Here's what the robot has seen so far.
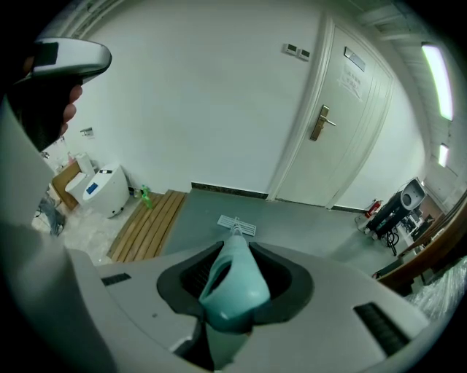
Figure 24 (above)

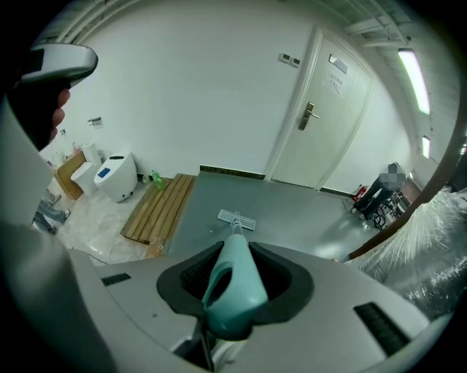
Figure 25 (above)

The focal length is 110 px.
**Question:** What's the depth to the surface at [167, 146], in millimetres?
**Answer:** I'd estimate 1425 mm.

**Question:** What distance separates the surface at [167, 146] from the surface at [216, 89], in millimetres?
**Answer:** Somewhere around 1029 mm.

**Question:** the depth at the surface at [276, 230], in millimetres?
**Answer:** 1161 mm from the camera.

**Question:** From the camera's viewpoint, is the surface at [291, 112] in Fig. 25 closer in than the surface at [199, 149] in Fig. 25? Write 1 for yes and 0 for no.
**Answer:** 1

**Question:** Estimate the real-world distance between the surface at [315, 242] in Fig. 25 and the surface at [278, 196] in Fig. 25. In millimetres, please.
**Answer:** Close to 802 mm.

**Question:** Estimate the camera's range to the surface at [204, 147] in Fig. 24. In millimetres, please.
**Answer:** I'd say 1125 mm.

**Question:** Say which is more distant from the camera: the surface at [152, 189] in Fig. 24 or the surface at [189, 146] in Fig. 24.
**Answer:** The farther one is the surface at [152, 189] in Fig. 24.

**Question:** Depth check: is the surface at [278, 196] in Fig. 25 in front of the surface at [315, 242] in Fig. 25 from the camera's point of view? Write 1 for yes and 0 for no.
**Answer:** 0

